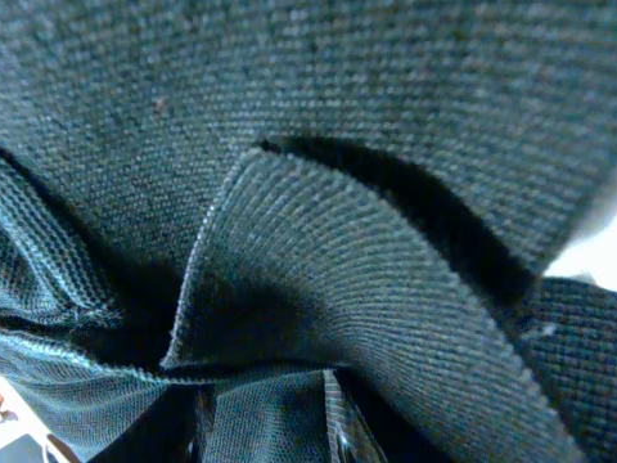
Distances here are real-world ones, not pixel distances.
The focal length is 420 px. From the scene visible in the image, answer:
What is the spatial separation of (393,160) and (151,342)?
6.3 cm

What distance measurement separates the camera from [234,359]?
0.09 meters

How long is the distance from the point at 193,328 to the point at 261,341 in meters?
0.01

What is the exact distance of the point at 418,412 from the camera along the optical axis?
2.89 inches

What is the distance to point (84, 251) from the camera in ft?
0.28

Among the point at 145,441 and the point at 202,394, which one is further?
the point at 202,394

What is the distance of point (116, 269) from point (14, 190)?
0.98 inches

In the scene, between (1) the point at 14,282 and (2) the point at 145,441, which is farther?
(1) the point at 14,282

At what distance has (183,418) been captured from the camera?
2.75 inches

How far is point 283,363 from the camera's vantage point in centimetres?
8.7

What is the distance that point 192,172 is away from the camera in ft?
0.24

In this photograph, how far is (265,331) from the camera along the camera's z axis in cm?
8.5

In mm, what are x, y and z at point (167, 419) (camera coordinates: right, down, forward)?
(-22, 30, 64)

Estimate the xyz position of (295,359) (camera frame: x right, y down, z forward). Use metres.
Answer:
(-0.003, 0.027, 0.087)

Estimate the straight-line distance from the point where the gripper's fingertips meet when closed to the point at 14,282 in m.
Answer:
0.06

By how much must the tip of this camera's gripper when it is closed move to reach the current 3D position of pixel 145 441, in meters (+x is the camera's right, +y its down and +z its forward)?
(-0.014, -0.005, -0.037)

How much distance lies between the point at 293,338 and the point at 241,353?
0.038 ft

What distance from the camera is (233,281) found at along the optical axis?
80 millimetres

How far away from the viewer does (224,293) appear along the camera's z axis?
81 mm

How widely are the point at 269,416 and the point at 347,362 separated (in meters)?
0.03

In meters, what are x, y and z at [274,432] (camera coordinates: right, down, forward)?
(-0.008, 0.048, 0.099)
